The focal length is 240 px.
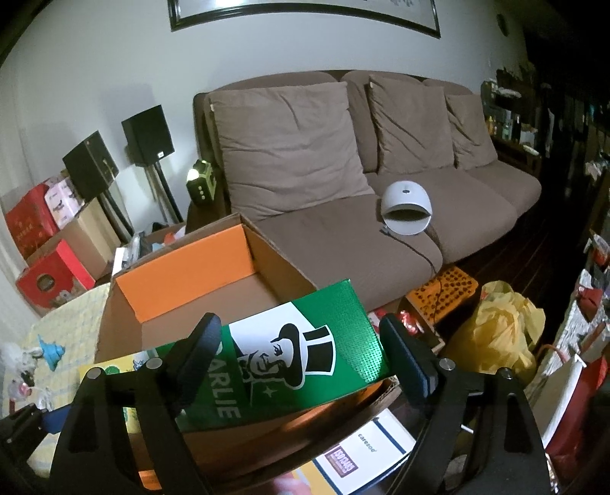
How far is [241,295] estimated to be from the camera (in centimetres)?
36.5

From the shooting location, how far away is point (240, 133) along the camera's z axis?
2.391ft

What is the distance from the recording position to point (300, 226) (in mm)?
742

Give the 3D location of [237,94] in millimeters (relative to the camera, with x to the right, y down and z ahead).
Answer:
(-228, -588, 706)

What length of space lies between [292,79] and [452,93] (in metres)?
0.976

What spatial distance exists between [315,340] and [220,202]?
0.580 meters

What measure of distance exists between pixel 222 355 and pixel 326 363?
0.169 feet

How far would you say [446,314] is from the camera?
0.716 meters

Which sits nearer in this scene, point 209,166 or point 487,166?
point 209,166

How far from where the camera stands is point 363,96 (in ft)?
2.828

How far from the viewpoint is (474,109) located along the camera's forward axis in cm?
97.1

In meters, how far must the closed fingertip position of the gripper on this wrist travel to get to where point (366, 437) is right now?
0.222

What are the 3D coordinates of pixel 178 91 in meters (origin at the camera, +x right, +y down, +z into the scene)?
(-0.539, -0.719, 0.763)

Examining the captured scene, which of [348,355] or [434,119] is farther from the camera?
[434,119]

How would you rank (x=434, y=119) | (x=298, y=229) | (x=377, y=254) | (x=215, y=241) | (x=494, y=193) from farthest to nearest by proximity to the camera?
(x=434, y=119) > (x=494, y=193) > (x=298, y=229) > (x=377, y=254) > (x=215, y=241)

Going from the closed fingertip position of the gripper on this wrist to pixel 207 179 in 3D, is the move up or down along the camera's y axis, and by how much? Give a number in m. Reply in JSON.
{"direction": "up", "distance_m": 0.227}

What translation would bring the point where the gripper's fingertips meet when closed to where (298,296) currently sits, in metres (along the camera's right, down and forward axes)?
(-0.001, 0.014, 0.138)

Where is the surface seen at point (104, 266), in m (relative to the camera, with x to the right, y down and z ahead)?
(-0.759, 0.054, 0.682)

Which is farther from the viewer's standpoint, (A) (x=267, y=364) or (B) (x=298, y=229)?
(B) (x=298, y=229)

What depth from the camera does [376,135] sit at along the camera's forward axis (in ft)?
3.063

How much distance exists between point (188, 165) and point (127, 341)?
0.960m

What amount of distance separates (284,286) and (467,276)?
0.897 metres

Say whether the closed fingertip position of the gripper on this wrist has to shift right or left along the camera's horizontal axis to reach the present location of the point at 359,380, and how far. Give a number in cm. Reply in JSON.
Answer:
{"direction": "right", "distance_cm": 2.5}

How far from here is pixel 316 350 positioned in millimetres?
100

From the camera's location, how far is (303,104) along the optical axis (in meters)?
0.767

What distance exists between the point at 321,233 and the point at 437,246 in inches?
14.64

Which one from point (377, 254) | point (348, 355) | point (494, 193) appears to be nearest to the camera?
point (348, 355)
